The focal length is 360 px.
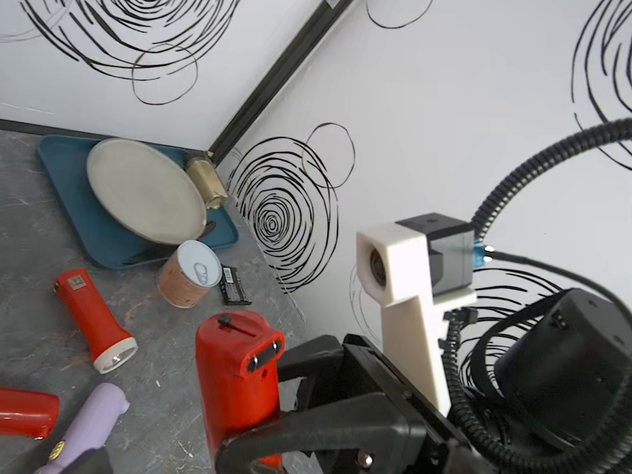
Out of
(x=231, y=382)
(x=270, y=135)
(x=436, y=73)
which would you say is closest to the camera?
(x=231, y=382)

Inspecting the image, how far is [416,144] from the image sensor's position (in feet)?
2.170

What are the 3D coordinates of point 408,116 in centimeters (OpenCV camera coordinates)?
(15.7, -19.4, 66.5)

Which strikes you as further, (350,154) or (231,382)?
(350,154)

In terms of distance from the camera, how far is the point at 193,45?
605 mm

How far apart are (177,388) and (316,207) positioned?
435 mm

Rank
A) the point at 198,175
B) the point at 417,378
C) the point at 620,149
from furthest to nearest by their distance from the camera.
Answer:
the point at 198,175 > the point at 620,149 > the point at 417,378

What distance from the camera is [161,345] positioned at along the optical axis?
465mm

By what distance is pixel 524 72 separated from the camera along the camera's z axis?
582 mm

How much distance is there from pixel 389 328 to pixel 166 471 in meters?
0.341

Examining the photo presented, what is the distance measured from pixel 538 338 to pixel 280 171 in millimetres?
652

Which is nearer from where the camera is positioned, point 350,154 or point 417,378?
point 417,378

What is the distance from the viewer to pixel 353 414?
0.164 metres

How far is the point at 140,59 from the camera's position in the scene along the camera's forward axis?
0.563 metres

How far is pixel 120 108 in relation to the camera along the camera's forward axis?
60.6 centimetres

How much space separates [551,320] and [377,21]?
2.034ft

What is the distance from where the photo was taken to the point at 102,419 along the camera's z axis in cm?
33.4

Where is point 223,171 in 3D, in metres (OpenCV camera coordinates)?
(-0.229, -0.149, 0.876)

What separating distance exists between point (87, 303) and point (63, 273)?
0.065 meters

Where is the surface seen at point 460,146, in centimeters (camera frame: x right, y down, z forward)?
(23.0, -13.7, 62.8)

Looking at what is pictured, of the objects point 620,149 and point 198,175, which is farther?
point 198,175

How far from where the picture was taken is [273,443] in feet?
0.506

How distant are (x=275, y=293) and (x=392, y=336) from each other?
0.529m
